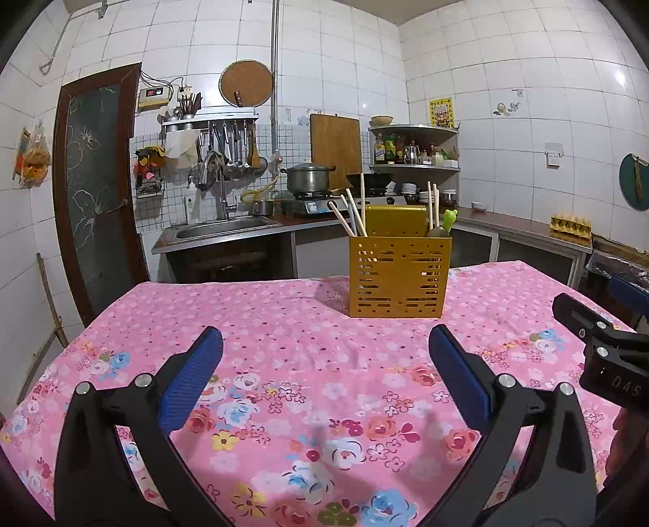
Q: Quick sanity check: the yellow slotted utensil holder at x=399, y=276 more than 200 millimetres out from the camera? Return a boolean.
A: true
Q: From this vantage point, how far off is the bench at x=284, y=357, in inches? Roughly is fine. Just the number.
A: 12
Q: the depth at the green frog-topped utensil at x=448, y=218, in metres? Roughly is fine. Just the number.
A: 0.32
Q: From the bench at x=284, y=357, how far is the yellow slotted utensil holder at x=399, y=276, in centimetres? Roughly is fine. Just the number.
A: 20
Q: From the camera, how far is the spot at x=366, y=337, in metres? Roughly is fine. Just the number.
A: 0.33
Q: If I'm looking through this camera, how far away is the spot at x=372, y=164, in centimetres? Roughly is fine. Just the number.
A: 191
